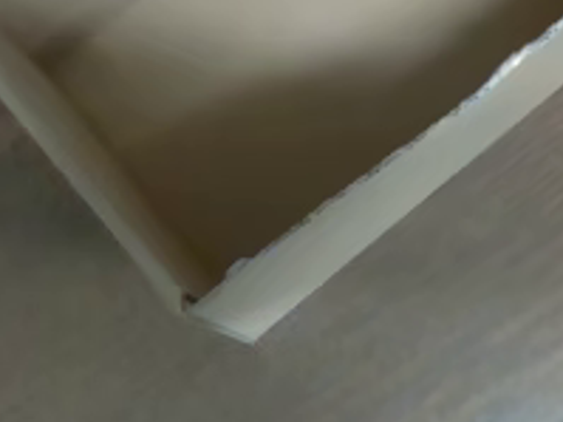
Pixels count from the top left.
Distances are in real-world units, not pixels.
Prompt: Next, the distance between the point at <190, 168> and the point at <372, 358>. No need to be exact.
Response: Close to 0.10m.

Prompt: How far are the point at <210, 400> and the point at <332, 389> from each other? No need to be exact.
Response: My estimate is 0.04m.

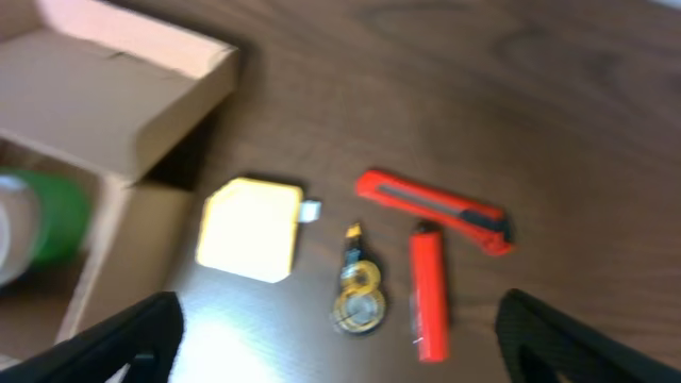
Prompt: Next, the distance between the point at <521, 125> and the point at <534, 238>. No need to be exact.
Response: Close to 0.11m.

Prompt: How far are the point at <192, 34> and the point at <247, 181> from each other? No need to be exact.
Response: My estimate is 0.13m.

